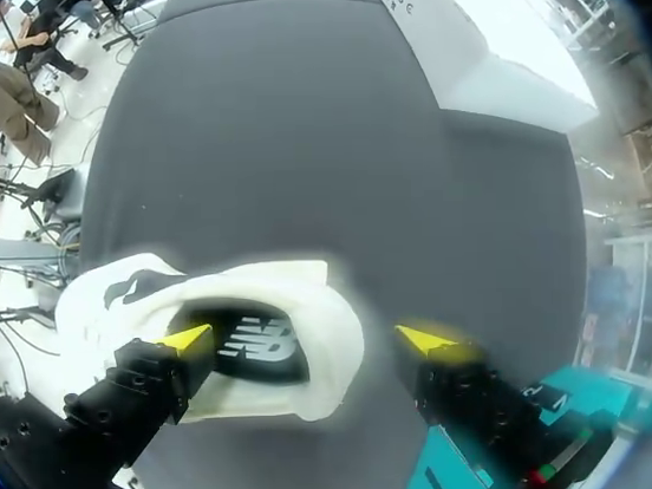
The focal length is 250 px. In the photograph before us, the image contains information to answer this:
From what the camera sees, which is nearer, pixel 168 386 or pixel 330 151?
pixel 168 386

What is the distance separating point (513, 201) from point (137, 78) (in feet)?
1.567

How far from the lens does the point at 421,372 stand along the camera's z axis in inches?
3.09

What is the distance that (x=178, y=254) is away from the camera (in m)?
0.192

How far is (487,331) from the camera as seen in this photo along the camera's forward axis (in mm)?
207

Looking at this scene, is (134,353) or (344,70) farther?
(344,70)

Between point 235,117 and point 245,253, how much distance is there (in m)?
0.128

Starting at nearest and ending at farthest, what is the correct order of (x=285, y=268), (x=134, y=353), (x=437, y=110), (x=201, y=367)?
(x=134, y=353)
(x=201, y=367)
(x=285, y=268)
(x=437, y=110)

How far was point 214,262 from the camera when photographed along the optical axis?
194 mm

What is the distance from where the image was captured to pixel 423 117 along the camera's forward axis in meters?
0.213

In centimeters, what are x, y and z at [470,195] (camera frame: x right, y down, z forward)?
(14.3, -4.7, 21.2)

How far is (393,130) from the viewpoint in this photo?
210 mm

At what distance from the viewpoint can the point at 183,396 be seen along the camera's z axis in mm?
66

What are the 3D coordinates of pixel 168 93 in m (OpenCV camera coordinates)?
(-0.172, -0.168, 0.198)

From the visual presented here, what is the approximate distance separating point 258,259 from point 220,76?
19.9cm

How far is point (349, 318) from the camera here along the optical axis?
0.386 feet

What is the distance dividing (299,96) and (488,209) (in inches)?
8.55

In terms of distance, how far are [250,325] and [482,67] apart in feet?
1.295

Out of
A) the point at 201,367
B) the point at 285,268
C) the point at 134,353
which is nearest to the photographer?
the point at 134,353

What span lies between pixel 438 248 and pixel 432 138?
106 millimetres

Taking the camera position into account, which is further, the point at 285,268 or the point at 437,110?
the point at 437,110

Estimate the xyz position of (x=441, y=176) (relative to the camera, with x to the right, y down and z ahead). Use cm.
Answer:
(10.9, -6.3, 21.1)

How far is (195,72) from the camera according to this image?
0.201 metres
